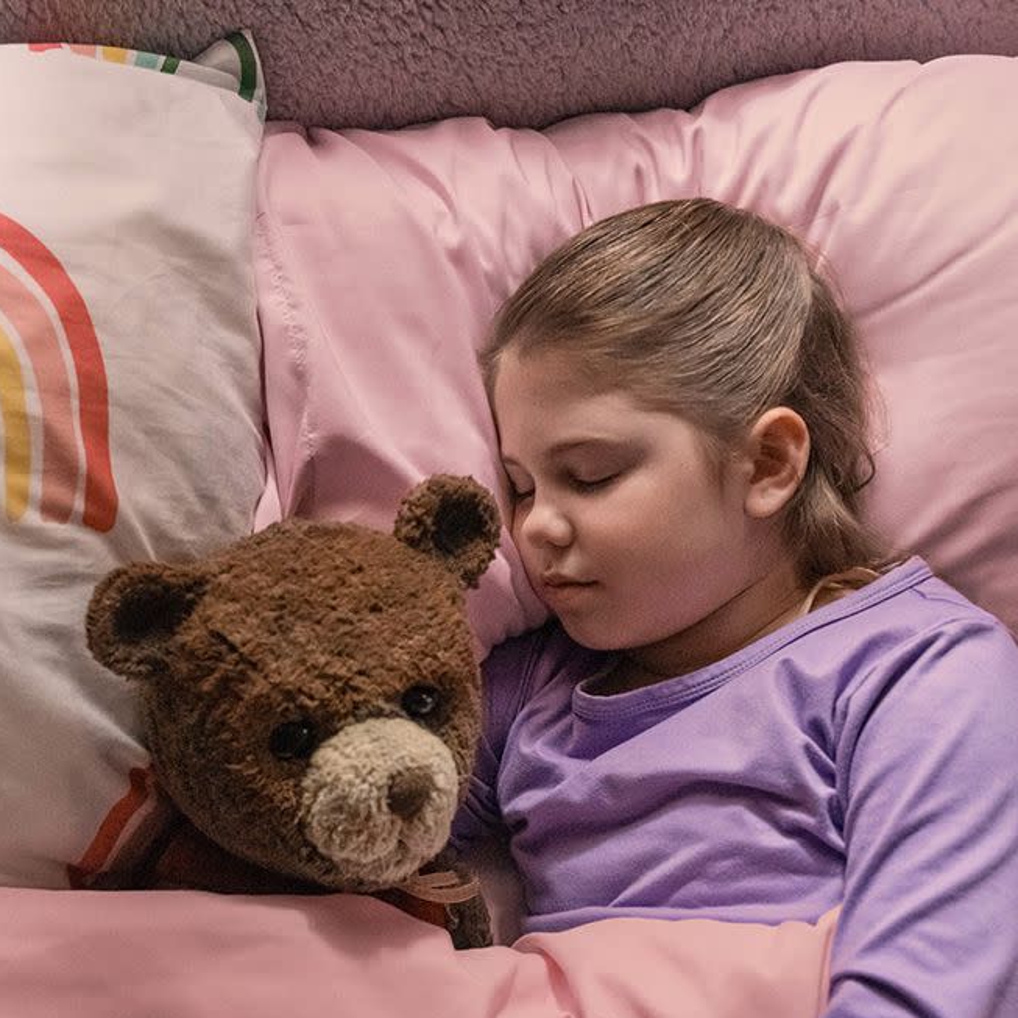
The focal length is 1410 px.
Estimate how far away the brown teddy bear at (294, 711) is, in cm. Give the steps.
Edges: (455, 474), (458, 945)
Physical size ≈ 24.6 cm
Size in the image = √((458 − 455)² + (945 − 474)²) = 471 px
Distance = focal length × physical size / size in the image = 1410 × 24.6 / 471 = 73.6 cm
